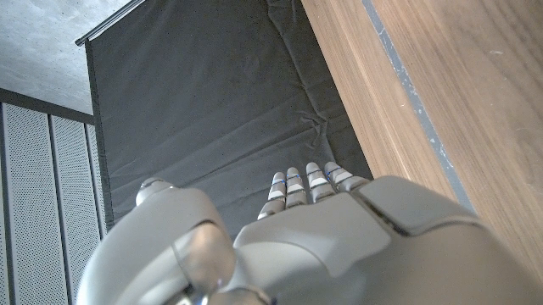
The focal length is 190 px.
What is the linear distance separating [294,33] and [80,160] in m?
1.547

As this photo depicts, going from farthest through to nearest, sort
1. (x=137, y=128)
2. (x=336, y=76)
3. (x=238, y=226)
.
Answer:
(x=137, y=128) > (x=238, y=226) > (x=336, y=76)

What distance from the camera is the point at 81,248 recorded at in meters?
1.127

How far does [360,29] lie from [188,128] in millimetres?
538

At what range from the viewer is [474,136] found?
18.2 centimetres

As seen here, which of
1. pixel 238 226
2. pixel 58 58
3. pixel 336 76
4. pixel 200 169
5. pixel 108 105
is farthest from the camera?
pixel 58 58

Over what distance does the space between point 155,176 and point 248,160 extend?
33.3 centimetres

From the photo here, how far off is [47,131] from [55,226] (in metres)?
0.539

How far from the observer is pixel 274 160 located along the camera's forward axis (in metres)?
0.545

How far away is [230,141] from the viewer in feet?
1.932

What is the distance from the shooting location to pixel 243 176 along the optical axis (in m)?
0.562

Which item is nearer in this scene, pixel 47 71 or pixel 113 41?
pixel 113 41

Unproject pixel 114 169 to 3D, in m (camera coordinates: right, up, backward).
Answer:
(-0.560, -0.038, -0.690)

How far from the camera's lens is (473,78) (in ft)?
0.540

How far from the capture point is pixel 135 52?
0.754m

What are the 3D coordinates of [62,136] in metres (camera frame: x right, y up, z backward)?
(-1.320, 0.123, -1.216)

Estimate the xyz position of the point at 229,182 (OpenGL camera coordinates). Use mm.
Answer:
(-115, -69, -570)

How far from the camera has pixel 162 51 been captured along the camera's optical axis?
2.352 ft

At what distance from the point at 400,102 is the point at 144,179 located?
2.409 ft

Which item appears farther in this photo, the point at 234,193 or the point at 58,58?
the point at 58,58

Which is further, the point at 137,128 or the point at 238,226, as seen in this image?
the point at 137,128

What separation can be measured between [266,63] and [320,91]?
0.627 feet

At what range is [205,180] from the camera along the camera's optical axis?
1.937 ft
